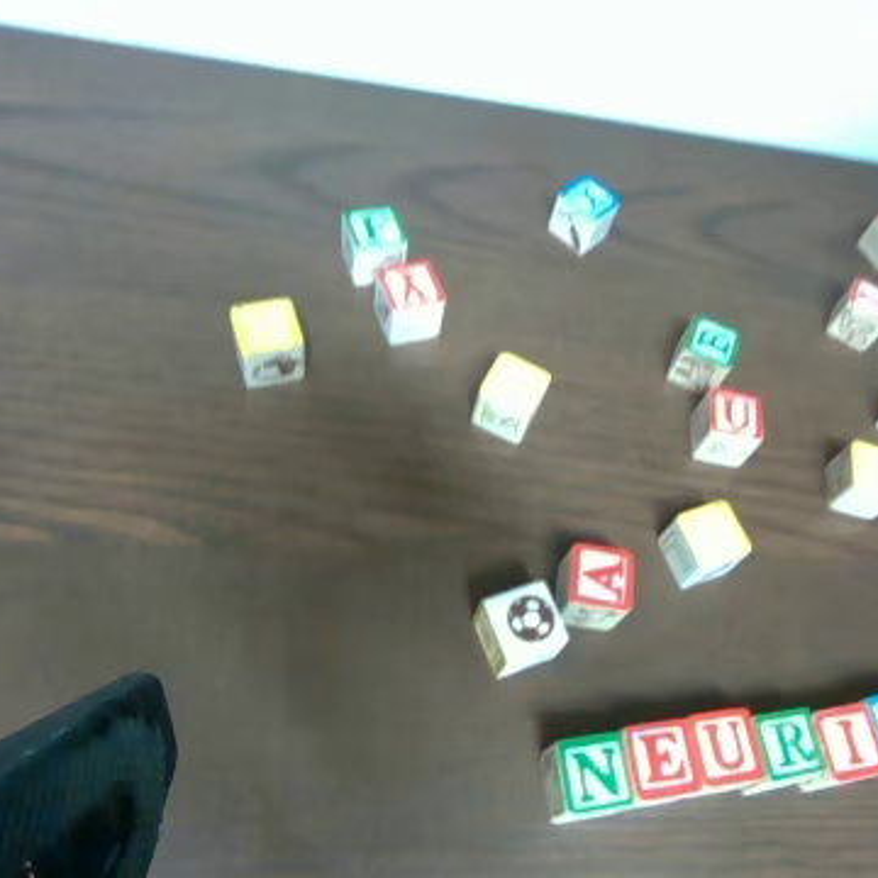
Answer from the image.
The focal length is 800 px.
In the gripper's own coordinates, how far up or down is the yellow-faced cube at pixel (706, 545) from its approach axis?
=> down 0.144 meters
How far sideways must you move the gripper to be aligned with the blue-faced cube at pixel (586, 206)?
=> right 0.021 meters
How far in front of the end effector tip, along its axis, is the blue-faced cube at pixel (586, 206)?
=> ~0.434 meters
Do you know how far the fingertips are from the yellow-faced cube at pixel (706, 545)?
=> ~0.302 meters
